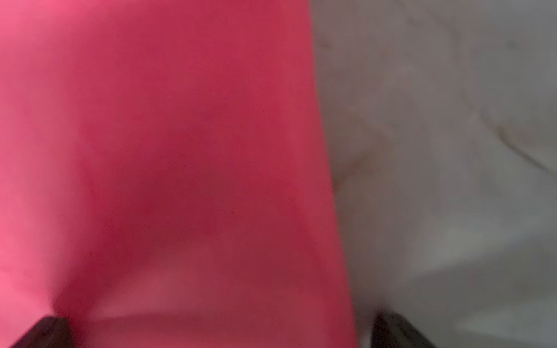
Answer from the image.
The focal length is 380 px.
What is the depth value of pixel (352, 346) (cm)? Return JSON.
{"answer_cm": 10.7}
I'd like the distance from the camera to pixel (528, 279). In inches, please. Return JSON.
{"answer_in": 3.6}
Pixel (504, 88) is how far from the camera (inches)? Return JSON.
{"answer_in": 3.1}
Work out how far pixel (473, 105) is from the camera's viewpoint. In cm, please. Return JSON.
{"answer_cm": 8.0}
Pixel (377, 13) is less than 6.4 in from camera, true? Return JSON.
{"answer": true}
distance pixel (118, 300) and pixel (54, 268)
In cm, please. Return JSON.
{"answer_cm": 1.8}
